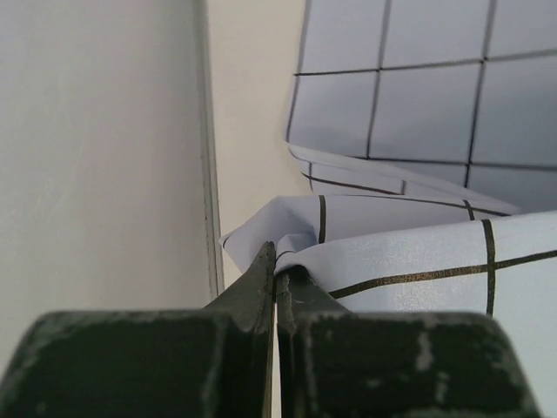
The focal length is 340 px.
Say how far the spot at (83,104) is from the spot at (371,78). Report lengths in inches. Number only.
11.4

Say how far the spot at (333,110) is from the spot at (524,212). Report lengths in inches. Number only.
7.1

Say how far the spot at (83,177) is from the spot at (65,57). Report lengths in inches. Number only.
4.7

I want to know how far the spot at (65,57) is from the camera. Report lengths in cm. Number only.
33.5

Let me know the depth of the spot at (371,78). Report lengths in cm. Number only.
31.0

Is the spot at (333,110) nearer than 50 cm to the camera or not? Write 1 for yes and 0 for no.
1

